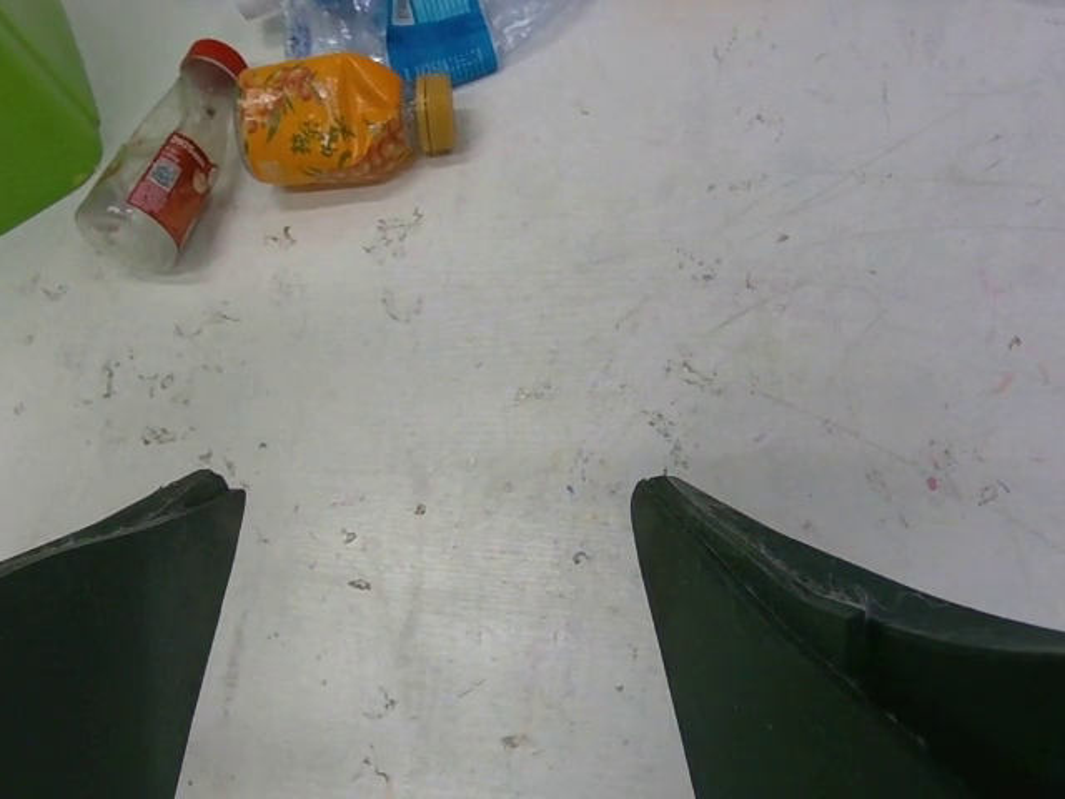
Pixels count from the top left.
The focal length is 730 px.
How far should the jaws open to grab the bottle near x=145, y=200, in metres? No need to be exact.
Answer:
0.05
